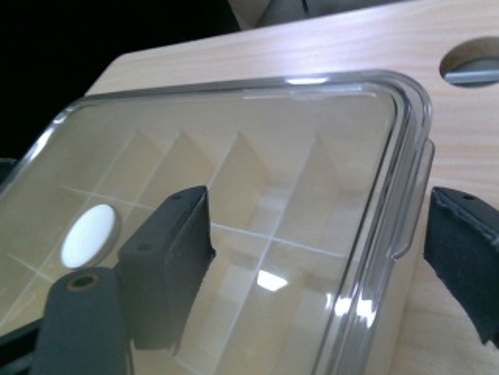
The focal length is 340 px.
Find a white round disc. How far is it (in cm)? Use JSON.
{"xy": [89, 239], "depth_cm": 16.5}
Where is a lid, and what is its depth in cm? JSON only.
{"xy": [336, 124], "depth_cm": 17.0}
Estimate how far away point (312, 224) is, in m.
0.19
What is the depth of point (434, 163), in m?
0.20
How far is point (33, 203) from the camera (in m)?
0.27
